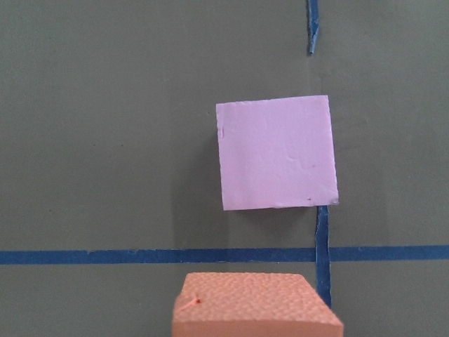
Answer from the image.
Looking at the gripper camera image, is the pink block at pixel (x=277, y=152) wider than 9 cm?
no
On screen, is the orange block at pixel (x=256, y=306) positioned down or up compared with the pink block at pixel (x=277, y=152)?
down
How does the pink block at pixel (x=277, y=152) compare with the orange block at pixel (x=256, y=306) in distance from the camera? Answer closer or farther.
farther
